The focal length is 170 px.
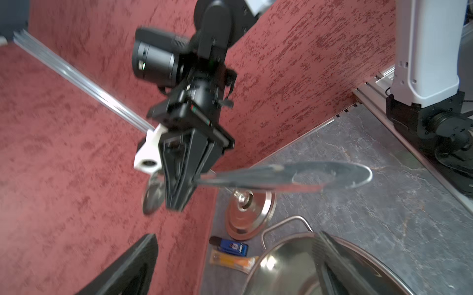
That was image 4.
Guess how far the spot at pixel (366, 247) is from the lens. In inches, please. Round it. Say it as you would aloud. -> Thirteen inches
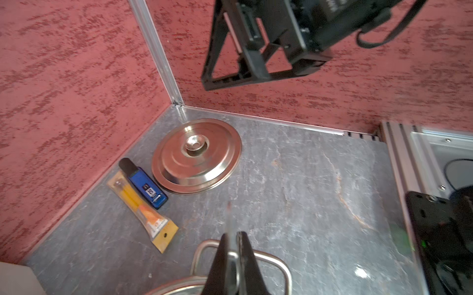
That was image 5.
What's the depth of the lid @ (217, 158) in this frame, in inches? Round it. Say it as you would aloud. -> Eighteen inches
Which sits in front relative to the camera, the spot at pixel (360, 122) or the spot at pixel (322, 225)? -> The spot at pixel (322, 225)
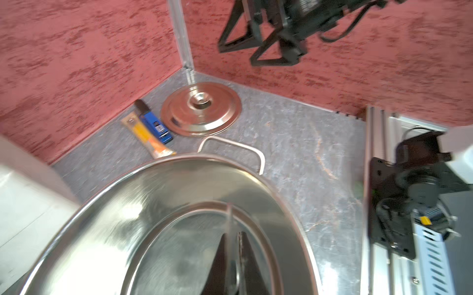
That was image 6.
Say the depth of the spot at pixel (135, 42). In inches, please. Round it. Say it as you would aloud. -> Twenty-one inches
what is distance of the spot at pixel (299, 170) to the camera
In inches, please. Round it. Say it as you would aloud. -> Sixteen inches
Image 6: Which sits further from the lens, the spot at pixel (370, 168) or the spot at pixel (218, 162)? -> The spot at pixel (370, 168)
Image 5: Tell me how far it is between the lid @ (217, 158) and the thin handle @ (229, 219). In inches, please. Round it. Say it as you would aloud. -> Six inches
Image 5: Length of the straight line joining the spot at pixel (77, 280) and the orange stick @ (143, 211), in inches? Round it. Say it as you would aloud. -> Six inches
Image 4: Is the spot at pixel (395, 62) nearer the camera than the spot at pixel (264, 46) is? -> Yes
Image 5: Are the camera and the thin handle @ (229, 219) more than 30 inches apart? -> No
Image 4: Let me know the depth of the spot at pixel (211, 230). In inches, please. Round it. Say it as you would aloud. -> Twenty-nine inches
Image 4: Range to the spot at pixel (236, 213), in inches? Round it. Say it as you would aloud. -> Twenty-six inches
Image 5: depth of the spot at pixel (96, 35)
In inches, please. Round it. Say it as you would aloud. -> Seventeen inches
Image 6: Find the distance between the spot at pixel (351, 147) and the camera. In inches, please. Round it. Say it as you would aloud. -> Seventeen inches
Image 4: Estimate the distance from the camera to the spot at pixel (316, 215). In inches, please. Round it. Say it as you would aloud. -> Seventeen inches
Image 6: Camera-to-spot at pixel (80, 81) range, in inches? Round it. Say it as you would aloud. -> Eighteen inches
